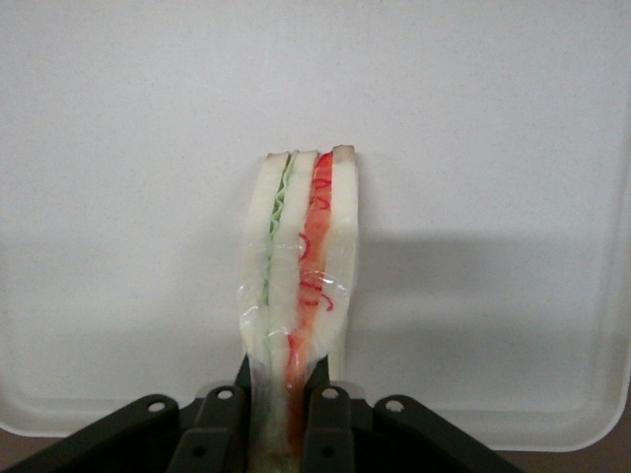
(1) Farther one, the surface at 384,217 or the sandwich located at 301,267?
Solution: The surface at 384,217.
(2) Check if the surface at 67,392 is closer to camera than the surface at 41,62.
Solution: No.
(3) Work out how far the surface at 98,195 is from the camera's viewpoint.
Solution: 21.5 centimeters.
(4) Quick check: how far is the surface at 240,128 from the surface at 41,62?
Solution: 11.1 centimeters.
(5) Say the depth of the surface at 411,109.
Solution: 20.2 centimeters.
